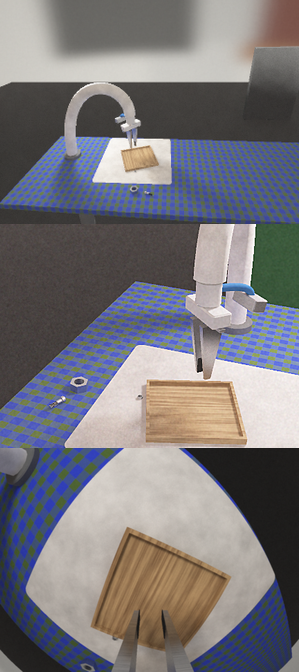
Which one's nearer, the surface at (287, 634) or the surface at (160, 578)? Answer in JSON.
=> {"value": "surface at (160, 578)"}
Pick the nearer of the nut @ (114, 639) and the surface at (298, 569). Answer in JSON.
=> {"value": "nut @ (114, 639)"}
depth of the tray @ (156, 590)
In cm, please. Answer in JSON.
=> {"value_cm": 20.2}
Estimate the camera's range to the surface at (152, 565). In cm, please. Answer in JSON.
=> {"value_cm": 19.4}
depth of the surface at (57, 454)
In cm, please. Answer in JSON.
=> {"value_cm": 15.4}
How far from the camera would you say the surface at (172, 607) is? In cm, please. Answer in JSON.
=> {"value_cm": 20.9}
